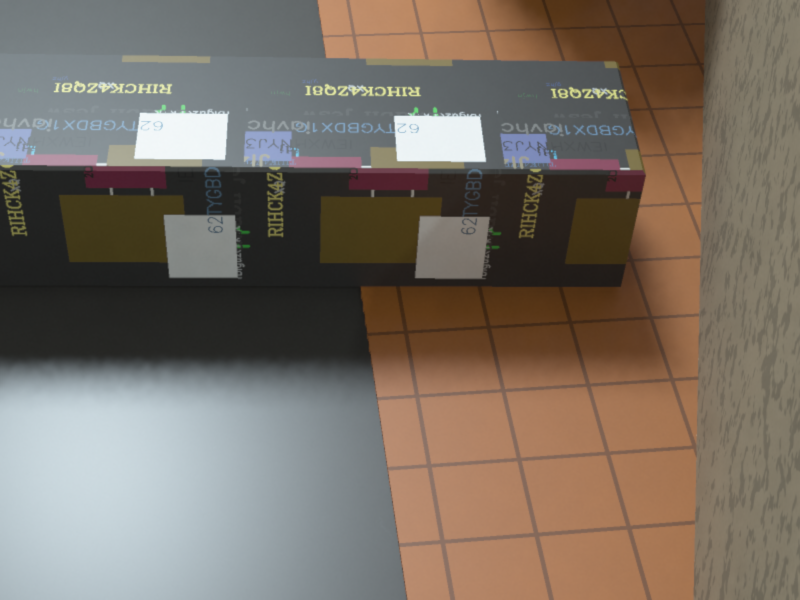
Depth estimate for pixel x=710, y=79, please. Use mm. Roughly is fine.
around 400 mm
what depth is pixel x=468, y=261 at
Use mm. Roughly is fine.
around 345 mm
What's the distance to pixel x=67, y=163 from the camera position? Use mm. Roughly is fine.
around 319 mm
